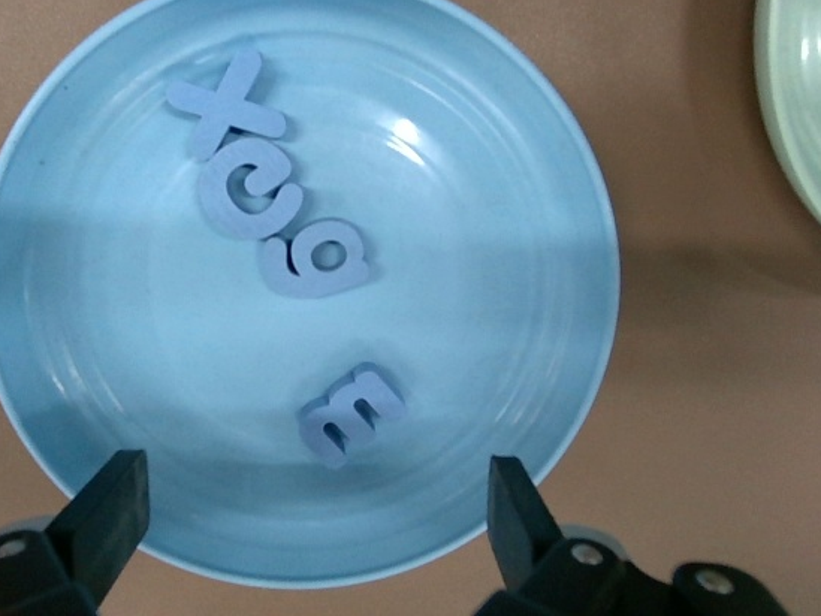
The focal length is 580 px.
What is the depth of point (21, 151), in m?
0.165
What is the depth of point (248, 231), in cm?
18.5
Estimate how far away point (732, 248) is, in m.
0.211
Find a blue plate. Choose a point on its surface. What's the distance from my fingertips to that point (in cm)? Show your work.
Where the fingertips would meet: at (319, 482), depth ≈ 16.4 cm
Blue plate: at (133, 328), depth ≈ 19.6 cm
Ahead = object depth - fingertip depth = 19.6 - 16.4 = 3.2 cm
Right of the fingertips ≈ -6.5 cm
Down from the fingertips ≈ -4.0 cm
Total distance = √(ahead² + right² + down²) = √(3.2² + (-6.5)² + (-4.0)²) = 8.3 cm
